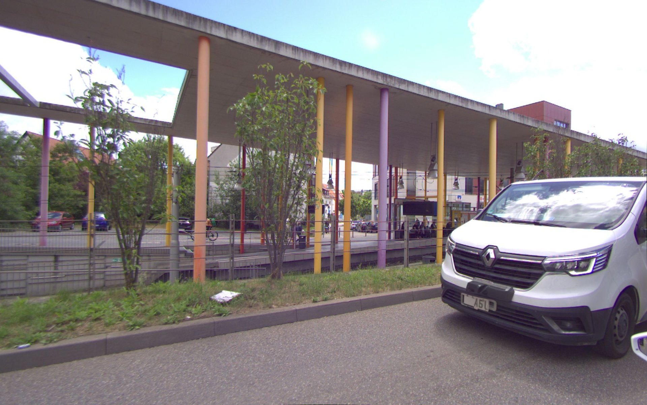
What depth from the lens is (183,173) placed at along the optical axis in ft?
120

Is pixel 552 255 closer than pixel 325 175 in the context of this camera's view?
Yes

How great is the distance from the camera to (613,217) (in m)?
3.78

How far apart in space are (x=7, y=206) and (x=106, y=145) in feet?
85.0

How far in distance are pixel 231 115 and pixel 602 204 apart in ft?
19.6

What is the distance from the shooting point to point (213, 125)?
1723 centimetres

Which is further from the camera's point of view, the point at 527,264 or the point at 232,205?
the point at 232,205

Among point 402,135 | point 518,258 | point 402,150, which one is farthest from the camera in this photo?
point 402,150

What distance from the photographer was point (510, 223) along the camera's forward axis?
455cm

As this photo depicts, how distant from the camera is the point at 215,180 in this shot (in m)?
32.4

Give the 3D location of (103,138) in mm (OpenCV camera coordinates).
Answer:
(-2728, -779, 4071)

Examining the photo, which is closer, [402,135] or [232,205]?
[402,135]

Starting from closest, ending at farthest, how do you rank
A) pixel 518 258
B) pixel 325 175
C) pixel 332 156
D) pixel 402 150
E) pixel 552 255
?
pixel 552 255
pixel 518 258
pixel 325 175
pixel 402 150
pixel 332 156

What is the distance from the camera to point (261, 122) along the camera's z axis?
197 inches

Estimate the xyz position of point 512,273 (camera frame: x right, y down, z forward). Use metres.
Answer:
(2.22, 0.78, 3.97)

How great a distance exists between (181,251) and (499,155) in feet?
67.9

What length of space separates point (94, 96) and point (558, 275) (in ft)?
18.1

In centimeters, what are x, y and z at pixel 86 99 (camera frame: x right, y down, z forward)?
(-292, -123, 404)

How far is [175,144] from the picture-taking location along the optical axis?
155 feet

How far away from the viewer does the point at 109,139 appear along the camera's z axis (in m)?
4.06

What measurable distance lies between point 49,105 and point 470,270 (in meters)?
19.1

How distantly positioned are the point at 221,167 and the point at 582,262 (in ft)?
124

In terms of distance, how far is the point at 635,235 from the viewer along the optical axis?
3.66m
